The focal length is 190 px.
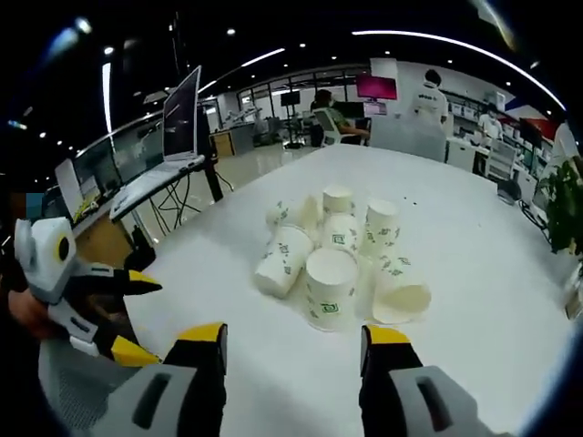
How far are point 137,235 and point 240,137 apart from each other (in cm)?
361.0

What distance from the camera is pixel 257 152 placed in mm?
4263

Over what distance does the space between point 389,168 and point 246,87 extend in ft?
20.099

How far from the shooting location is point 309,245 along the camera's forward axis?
0.880ft

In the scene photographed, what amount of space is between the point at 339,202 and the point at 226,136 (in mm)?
4667

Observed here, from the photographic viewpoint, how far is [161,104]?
3.469m

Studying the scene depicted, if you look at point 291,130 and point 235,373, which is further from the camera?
point 291,130

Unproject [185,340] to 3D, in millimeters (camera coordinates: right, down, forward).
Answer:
(-50, 50, 68)

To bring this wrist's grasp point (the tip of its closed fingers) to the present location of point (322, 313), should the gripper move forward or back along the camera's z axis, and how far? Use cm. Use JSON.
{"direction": "forward", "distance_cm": 6.7}

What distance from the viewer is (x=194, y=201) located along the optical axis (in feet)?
7.876

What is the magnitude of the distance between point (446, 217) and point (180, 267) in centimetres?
60.7

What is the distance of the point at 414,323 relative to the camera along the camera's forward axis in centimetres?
18.9

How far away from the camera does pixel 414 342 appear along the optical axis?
0.554 ft

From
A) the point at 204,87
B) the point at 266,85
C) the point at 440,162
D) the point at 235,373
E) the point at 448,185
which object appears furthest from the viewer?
the point at 266,85

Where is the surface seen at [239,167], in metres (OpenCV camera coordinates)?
(-1.004, -1.215, 3.321)

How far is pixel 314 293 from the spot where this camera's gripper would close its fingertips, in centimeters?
5.9

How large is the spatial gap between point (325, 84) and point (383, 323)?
5.548 meters

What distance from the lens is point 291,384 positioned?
15.8 cm

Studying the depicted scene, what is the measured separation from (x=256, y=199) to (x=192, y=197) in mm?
2502

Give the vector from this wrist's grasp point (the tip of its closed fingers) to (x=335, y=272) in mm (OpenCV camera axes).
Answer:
(30, -17, 51)

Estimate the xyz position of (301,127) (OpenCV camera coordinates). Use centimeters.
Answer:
(20.6, -269.7, 436.7)

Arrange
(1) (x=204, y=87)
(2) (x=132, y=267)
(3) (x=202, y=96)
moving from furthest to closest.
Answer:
(3) (x=202, y=96)
(1) (x=204, y=87)
(2) (x=132, y=267)

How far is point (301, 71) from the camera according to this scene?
12.415ft

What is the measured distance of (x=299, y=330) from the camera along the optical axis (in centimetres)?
21.4

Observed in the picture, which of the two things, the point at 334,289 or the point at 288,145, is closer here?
the point at 334,289

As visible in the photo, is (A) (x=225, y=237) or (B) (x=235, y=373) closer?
(B) (x=235, y=373)

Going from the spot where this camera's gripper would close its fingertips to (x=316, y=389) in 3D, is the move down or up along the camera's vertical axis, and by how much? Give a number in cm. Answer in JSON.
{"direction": "down", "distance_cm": 10.9}
